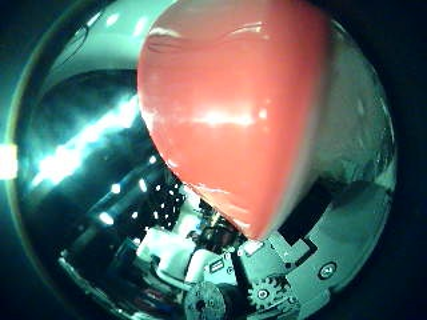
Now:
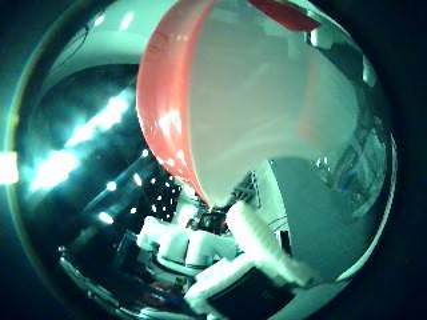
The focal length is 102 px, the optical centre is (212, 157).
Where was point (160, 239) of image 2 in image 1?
[162, 253]
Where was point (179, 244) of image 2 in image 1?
[180, 261]
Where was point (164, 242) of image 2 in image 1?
[165, 257]
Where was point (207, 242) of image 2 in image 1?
[208, 261]
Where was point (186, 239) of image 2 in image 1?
[187, 257]
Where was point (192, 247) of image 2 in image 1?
[193, 266]
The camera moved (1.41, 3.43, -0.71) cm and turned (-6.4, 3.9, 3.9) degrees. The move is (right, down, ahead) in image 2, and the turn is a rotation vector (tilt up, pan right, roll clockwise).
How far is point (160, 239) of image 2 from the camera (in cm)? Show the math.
In image 1: (162, 253)
Lens distortion: too large to triangulate
Depth by eye: about 29.0 cm
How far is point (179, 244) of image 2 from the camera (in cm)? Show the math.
In image 1: (180, 261)
Lens distortion: too large to triangulate
Depth by eye: about 27.3 cm
